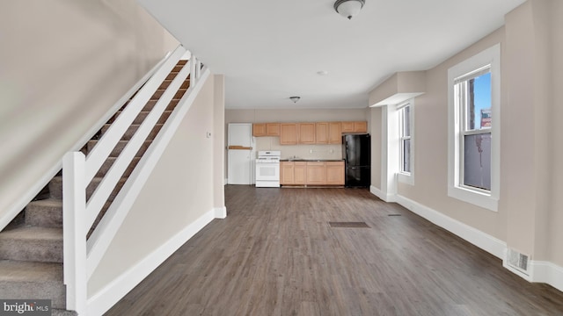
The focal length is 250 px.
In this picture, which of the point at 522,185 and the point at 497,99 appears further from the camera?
the point at 497,99

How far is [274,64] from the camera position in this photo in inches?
156

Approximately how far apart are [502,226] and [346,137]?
540cm

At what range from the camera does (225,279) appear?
2336mm

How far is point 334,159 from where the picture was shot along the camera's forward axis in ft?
28.1

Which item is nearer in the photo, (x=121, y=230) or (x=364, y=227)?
(x=121, y=230)

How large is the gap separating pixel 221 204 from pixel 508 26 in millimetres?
4440

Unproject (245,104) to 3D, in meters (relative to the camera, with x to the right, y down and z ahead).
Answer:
(-1.13, -1.68, 7.92)

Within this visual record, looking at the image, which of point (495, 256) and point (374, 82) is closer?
point (495, 256)

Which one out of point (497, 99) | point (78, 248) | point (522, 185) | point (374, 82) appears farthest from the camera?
point (374, 82)

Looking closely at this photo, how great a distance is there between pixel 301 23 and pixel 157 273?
294 centimetres

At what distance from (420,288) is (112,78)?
13.4 ft

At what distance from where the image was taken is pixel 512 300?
2.00m

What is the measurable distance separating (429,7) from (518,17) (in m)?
0.85

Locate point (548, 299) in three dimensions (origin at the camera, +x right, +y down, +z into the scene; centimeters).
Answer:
(212, 113, 199)

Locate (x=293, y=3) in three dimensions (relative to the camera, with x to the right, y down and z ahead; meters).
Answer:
(0.11, -1.42, 2.29)

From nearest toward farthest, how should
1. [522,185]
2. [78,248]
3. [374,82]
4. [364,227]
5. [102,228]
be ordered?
[78,248]
[102,228]
[522,185]
[364,227]
[374,82]

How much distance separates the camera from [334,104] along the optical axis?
7.88 metres

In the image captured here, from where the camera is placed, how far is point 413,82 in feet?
14.5

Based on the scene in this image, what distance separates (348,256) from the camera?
111 inches

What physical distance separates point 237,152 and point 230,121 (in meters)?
1.11

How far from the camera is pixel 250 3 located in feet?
7.55

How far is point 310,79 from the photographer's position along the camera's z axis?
4852mm
